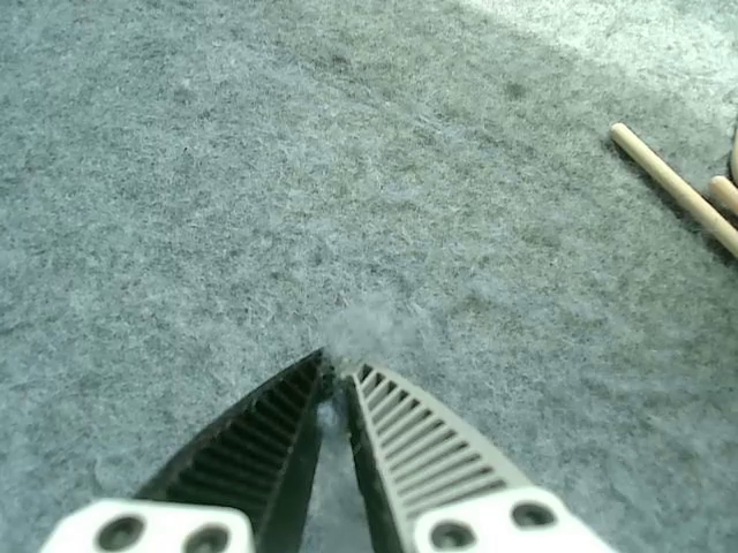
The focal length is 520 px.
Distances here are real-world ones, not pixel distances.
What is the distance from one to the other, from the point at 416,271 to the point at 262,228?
0.178 ft

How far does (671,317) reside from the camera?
168 mm

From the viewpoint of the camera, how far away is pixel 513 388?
0.524 ft

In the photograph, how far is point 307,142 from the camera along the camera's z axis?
0.188m

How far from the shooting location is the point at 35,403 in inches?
6.18

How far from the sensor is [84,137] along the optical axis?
189 millimetres

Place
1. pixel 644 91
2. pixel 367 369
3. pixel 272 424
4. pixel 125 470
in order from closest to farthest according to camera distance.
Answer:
pixel 272 424 → pixel 367 369 → pixel 125 470 → pixel 644 91

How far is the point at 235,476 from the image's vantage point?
88 mm

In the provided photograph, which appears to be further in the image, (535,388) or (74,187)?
(74,187)

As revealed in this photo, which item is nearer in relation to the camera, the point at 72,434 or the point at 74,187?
the point at 72,434

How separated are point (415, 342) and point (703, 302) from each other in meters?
0.095

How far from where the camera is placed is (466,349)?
16.3 cm

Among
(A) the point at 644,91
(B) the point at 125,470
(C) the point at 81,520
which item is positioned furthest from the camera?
(A) the point at 644,91

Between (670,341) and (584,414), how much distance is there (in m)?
0.038

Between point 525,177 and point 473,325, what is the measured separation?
0.058 meters

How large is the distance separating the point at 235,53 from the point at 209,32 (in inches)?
0.59

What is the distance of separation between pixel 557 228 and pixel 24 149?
0.190m

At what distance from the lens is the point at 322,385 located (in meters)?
0.123

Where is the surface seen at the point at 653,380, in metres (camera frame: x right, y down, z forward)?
(0.087, 0.032, 0.161)

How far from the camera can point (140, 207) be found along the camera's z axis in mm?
179

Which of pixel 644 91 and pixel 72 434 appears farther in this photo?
pixel 644 91

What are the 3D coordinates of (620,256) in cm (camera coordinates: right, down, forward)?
(8.4, -0.7, 17.5)

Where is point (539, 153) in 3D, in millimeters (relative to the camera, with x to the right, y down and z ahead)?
(61, -44, 187)
